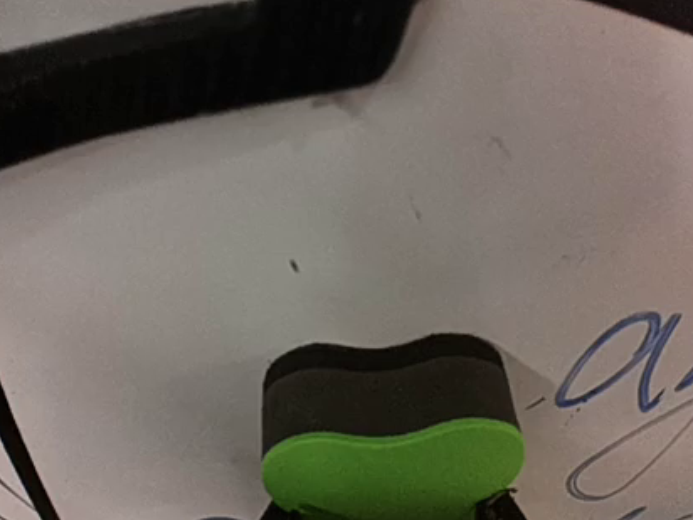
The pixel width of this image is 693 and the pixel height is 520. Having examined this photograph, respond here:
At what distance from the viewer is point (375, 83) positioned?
2.43 inches

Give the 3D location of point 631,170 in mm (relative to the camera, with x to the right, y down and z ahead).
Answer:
(38, -11, 69)

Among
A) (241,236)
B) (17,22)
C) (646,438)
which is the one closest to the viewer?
(17,22)

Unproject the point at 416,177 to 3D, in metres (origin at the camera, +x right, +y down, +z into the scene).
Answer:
(0.009, -0.010, 0.070)

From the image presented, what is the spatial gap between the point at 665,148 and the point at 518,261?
1.02 inches

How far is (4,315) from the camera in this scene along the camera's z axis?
8.4cm

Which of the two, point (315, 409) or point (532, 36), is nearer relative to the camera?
point (532, 36)

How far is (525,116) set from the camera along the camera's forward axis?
0.065 meters

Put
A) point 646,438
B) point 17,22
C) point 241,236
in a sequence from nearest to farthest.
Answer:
point 17,22 → point 241,236 → point 646,438

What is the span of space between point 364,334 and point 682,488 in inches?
4.42

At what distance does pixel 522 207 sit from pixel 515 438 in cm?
3.2

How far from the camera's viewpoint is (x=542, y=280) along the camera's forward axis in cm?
8.1

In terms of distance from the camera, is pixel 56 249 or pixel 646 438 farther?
pixel 646 438

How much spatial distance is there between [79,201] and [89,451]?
0.204 feet

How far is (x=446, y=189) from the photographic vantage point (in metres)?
0.071

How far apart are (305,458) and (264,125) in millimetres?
45

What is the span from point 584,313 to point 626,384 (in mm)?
24

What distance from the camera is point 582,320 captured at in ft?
0.284

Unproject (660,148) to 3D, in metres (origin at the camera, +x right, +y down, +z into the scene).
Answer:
(0.042, -0.014, 0.067)

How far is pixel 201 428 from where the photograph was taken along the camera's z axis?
0.331 ft

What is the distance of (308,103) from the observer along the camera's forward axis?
2.49 inches

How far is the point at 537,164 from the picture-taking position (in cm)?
6.9

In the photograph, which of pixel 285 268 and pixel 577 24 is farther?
pixel 285 268
